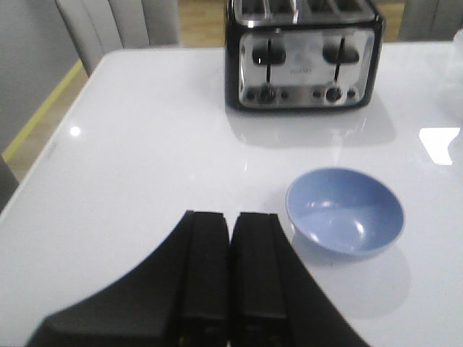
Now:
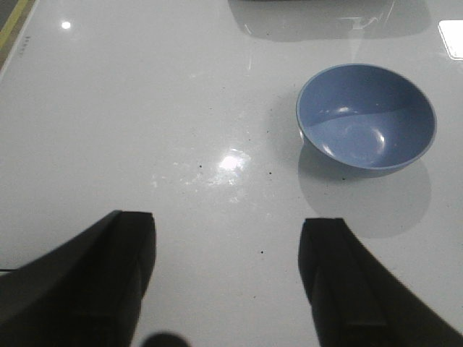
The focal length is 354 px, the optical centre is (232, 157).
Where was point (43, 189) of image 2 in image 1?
[57, 274]
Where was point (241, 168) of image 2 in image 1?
hidden
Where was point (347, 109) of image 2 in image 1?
[329, 204]
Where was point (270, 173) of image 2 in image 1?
hidden
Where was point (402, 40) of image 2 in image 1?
[373, 148]
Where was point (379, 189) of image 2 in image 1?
[363, 275]
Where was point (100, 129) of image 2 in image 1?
[113, 220]
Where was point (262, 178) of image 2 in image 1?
hidden
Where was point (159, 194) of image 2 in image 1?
hidden
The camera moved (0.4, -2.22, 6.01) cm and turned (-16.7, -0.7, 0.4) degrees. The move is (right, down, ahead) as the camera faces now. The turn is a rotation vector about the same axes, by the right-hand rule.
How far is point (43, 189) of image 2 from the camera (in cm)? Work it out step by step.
Match in image 1: (57, 274)
Lens distortion: small
With the camera's turn undone = (57, 274) rotated by (16.7, 0.7, -0.4) degrees = (71, 168)
Parallax in x = 71 - 43 = 28 px
Pixels from centre = 71 - 232 = -161 px
Depth = (focal length * move right - pixels from centre * move ahead) / parallax = (354 * 0.4 - (-161) * 6.01) / 28 = (141.6 - (-967.61)) / 28 = 1109.21 / 28 = 39.6 cm
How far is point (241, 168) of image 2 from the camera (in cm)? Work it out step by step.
Match in image 1: hidden, so can't triangulate
Depth ~ 39.1 cm
